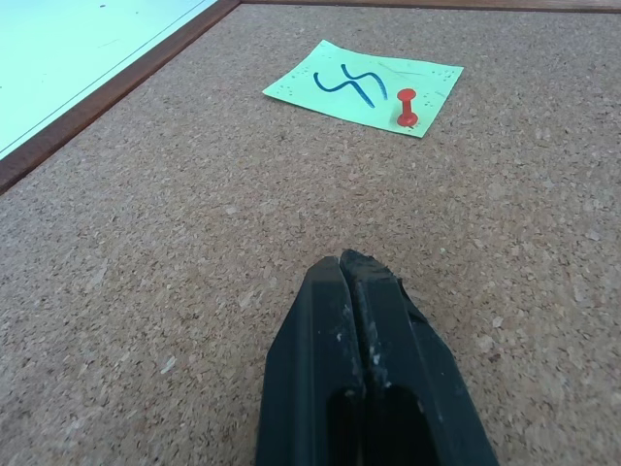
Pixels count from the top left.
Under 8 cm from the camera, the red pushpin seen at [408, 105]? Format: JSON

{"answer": false}

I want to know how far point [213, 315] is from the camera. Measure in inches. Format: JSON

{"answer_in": 4.1}

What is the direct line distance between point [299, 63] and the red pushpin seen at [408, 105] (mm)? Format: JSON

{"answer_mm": 75}

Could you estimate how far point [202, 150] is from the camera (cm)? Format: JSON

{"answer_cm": 15.2}

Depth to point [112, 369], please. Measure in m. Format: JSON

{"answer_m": 0.097}

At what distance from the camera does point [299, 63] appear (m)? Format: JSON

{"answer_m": 0.191}

